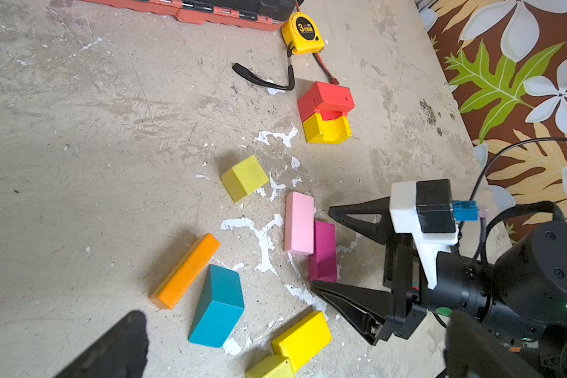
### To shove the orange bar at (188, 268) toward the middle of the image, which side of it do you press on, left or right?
left

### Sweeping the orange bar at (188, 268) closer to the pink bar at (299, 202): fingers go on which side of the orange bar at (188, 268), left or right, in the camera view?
left

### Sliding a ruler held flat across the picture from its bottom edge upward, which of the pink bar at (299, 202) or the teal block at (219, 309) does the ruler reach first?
the teal block

